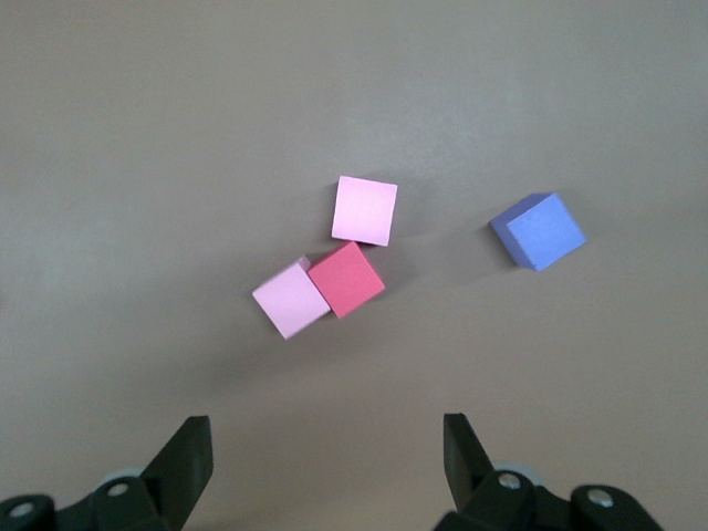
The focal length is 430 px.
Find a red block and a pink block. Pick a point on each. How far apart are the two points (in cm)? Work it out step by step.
Red block: at (345, 277), depth: about 44.2 cm
Pink block: at (365, 201), depth: about 43.1 cm
Difference in the image plane: about 7.8 cm
Depth difference = 44.2 - 43.1 = 1.1 cm
Straight-line distance = sqrt(difference in the image plane^2 + depth difference^2) = sqrt(7.8^2 + 1.1^2) = 7.9 cm
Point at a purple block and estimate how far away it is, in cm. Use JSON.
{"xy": [537, 229], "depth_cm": 43.4}
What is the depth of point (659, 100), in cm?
47.2
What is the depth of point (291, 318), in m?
0.448
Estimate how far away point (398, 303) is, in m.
0.508
